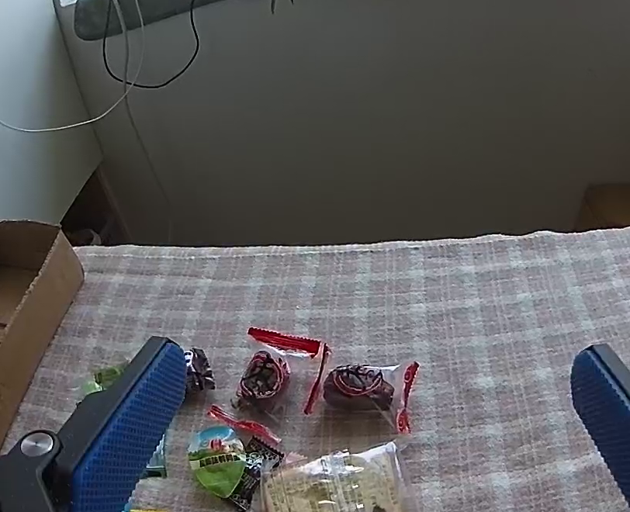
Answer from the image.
- camera distance difference the point at (x=226, y=302) vs the point at (x=324, y=498): 16.4 cm.
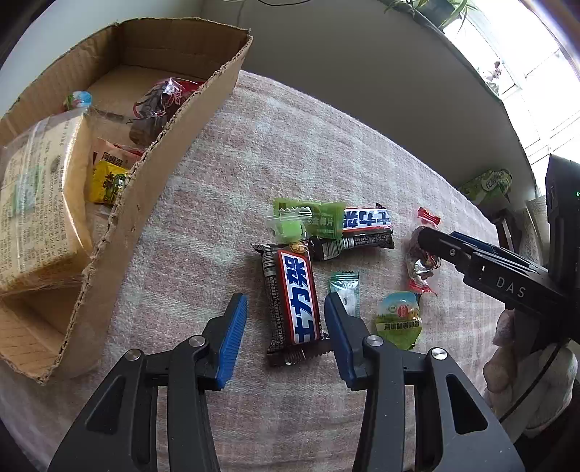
- camera distance difference the small teal candy at (x=346, y=293) vs the upright chocolate bar at (x=295, y=299): 3.0 cm.
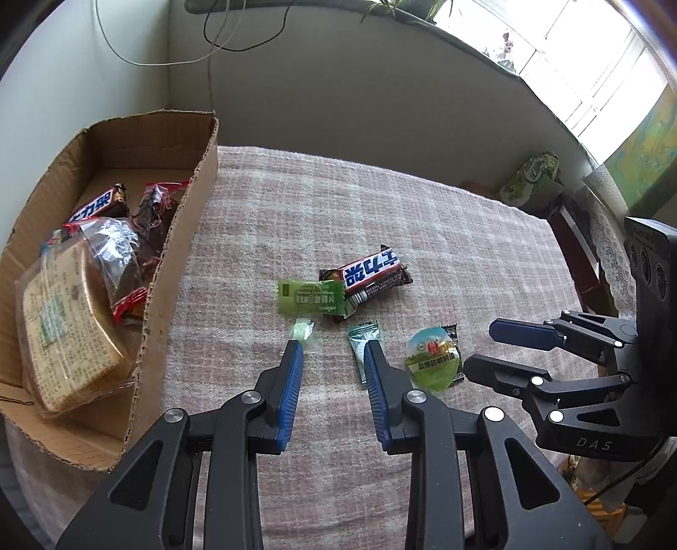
- camera distance difference the point at (x=235, y=163) vs the point at (x=301, y=503): 10.6 cm.
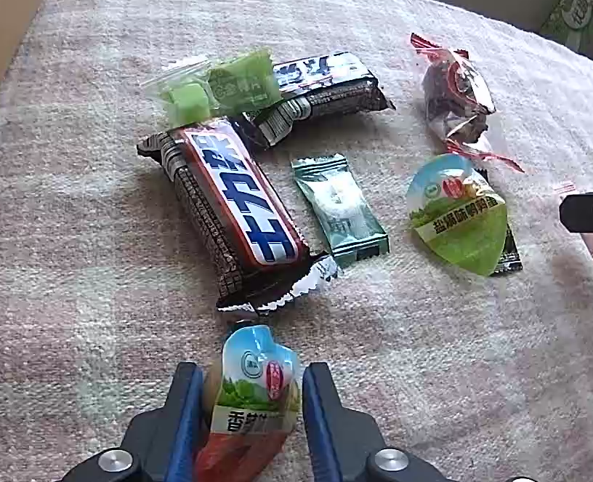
- camera distance difference the point at (x=192, y=374) vs the point at (x=355, y=466): 2.8 cm.
